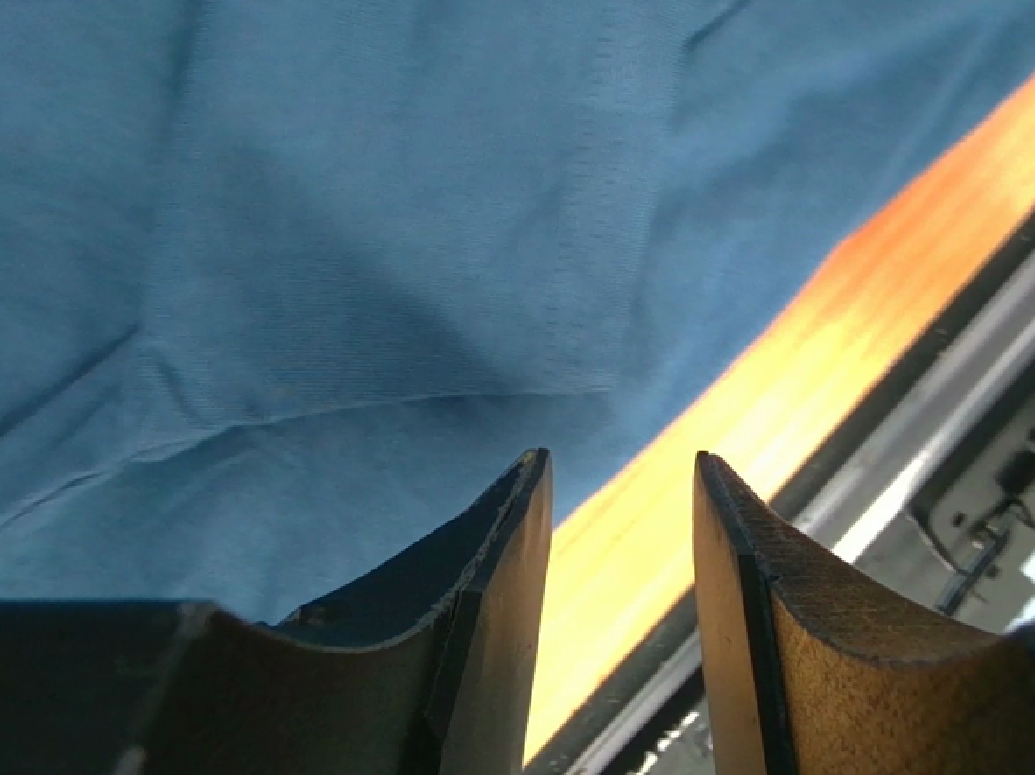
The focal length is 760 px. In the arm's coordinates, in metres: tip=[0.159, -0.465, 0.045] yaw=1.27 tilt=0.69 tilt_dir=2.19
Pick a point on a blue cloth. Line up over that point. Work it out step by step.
Blue cloth: at (347, 219)
Where the gripper would land: (578, 428)
Error right in the image: about -0.044 m
Error up in the image: about 0.048 m
Image right, in the arm's axes = (cos(yaw), sin(yaw)) = (cos(1.27), sin(1.27)) = (0.296, 0.955)
Image up, in the arm's axes = (-sin(yaw), cos(yaw)) = (-0.955, 0.296)
Move = error right * image right + error up * image up = -0.044 * (0.296, 0.955) + 0.048 * (-0.955, 0.296) = (-0.059, -0.028) m
Target = tip + move = (0.159, -0.465) + (-0.059, -0.028) = (0.100, -0.493) m
Distance to move = sqrt((-0.059)^2 + (-0.028)^2) = 0.065 m
Lined up before the move (within 0.02 m)? 0.065 >= 0.02, so no
